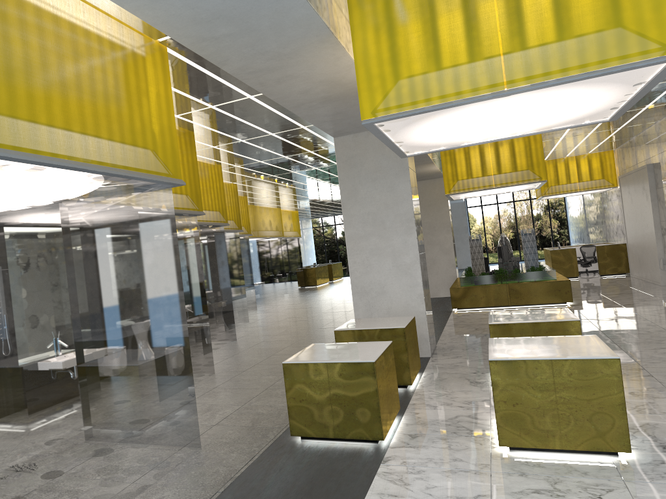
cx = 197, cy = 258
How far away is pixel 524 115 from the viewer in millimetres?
7330

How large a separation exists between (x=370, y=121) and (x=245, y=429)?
500 cm

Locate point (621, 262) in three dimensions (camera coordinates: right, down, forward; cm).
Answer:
(1975, 20, 2589)

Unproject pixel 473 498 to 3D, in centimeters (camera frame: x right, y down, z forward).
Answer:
(278, 244, 563)

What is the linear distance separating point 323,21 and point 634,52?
3.11 metres

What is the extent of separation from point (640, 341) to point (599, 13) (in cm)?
934

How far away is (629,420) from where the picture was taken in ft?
24.0

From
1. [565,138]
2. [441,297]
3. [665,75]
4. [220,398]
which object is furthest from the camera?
[441,297]

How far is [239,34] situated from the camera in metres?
6.66

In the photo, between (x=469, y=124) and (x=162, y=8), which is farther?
(x=469, y=124)

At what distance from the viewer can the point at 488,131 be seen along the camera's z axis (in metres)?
8.17

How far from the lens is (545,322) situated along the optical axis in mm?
8946

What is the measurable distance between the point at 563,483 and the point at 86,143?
623cm

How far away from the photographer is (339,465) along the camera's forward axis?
6880 millimetres

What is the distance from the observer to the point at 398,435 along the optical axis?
7.71 m

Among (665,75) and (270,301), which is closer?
(665,75)

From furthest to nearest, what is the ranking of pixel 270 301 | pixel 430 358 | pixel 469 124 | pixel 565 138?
pixel 270 301 → pixel 565 138 → pixel 430 358 → pixel 469 124

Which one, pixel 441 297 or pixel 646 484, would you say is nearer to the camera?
pixel 646 484

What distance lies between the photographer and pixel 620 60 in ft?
18.0

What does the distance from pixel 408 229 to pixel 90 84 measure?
8840mm

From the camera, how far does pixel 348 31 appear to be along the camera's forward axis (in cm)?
791

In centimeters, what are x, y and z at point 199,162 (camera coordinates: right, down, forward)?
(7, -295, 1719)

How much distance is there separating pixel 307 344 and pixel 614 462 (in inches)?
404
